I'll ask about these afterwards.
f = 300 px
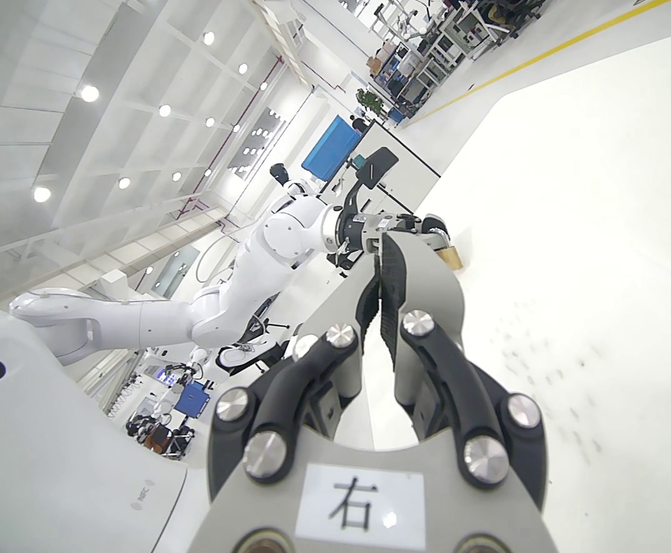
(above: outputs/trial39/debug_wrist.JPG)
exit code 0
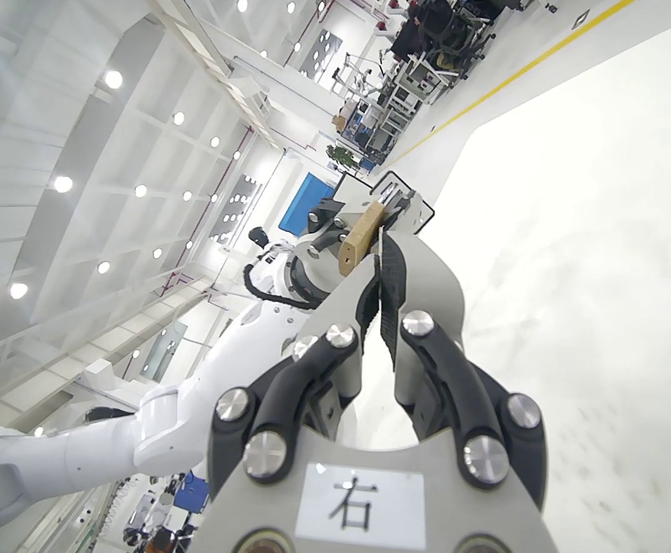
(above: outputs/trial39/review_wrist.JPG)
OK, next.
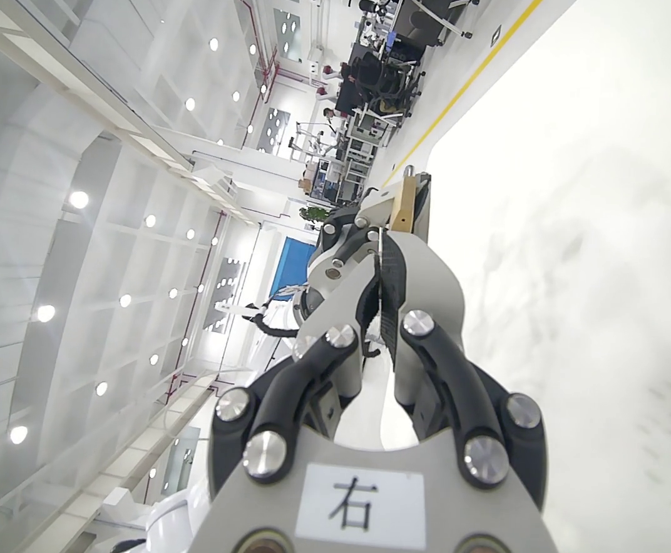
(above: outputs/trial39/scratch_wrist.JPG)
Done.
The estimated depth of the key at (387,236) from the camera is 0.4 ft.
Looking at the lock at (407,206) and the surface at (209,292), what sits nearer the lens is the lock at (407,206).
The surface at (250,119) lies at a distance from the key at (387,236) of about 22.9 ft.
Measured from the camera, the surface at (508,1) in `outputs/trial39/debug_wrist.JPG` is 8.7 ft away.
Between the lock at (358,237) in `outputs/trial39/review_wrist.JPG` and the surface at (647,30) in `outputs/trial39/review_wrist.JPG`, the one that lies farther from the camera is the surface at (647,30) in `outputs/trial39/review_wrist.JPG`.
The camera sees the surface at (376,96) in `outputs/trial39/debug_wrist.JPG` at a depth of 15.4 ft.
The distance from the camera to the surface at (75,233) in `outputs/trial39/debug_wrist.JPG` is 14.3 ft.
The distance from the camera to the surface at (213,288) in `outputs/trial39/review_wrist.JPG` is 19.7 ft.
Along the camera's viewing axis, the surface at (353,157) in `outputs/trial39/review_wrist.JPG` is 16.6 ft out.
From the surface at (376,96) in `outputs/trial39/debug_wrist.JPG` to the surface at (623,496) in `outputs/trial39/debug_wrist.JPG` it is 18.2 ft.
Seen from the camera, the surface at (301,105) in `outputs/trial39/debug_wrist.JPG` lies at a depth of 17.8 ft.
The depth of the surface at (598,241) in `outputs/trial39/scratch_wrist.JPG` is 0.6 ft.
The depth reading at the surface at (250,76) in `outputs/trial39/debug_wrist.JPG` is 17.5 ft.
